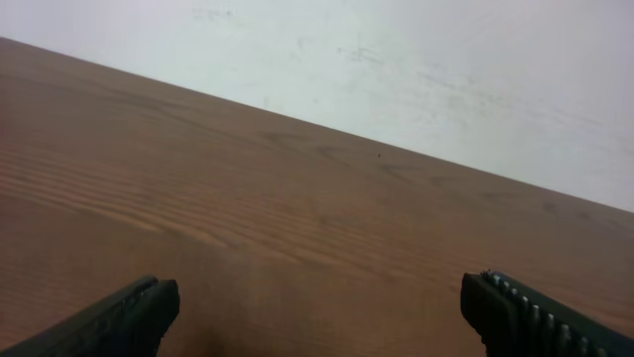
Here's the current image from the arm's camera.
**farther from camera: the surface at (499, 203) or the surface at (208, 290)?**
Probably the surface at (499, 203).

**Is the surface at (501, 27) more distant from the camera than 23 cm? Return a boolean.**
true

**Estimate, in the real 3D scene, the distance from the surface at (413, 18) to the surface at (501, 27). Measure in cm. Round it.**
Around 15 cm, point to point.

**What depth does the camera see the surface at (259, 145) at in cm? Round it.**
49 cm.

